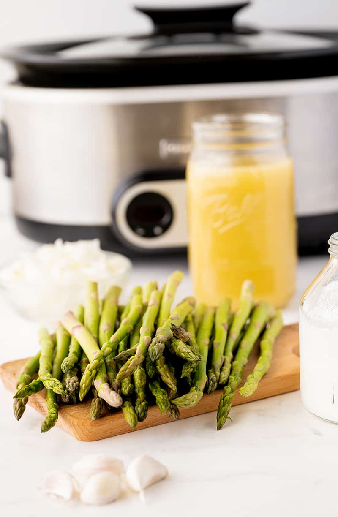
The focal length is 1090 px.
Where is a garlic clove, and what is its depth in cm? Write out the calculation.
Position in the image: (95, 466)
Endpoints: (71, 471), (122, 461)
Size in pixels = sqrt((122 - 71)**2 + (471 - 461)**2) = 52 px
Physical size ~ 3.4 cm
Distance = focal length * physical size / size in pixels = 1090 * 3.4 / 52 = 71.3 cm
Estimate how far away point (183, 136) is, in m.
1.055
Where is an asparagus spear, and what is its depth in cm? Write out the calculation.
Position in the image: (243, 359)
Endpoints: (217, 429), (265, 302)
Size in pixels = sqrt((265 - 217)**2 + (429 - 302)**2) = 136 px
Physical size ~ 10.4 cm
Distance = focal length * physical size / size in pixels = 1090 * 10.4 / 136 = 83.4 cm
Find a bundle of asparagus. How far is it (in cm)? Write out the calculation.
Position in the image: (150, 353)
Endpoints: (21, 372), (278, 333)
Size in pixels = sqrt((278 - 21)**2 + (372 - 333)**2) = 260 px
Physical size ~ 19.1 cm
Distance = focal length * physical size / size in pixels = 1090 * 19.1 / 260 = 80.1 cm
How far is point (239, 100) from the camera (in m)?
1.040
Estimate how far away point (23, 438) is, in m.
0.781
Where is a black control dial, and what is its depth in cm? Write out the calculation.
Position in the image: (149, 214)
Endpoints: (129, 225), (170, 204)
Size in pixels = sqrt((170 - 129)**2 + (225 - 204)**2) = 46 px
Physical size ~ 4.5 cm
Distance = focal length * physical size / size in pixels = 1090 * 4.5 / 46 = 106.6 cm
